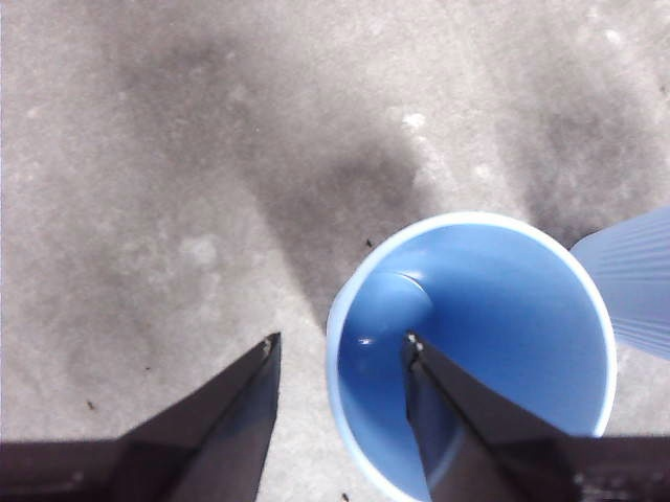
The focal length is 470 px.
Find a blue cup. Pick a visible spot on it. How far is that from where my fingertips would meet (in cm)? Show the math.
Where the fingertips would meet: pixel (346, 365), depth ≈ 12.3 cm
Blue cup: pixel (479, 282), depth ≈ 18.3 cm
Ahead = object depth - fingertip depth = 18.3 - 12.3 = 6.0 cm
Right of the fingertips ≈ 5.2 cm
Down from the fingertips ≈ -1.8 cm
Straight-line distance = √(ahead² + right² + down²) = √(6.0² + 5.2² + (-1.8)²) = 8.1 cm
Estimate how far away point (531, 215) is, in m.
0.253
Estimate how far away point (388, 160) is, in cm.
24.3
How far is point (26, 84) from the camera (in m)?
0.220
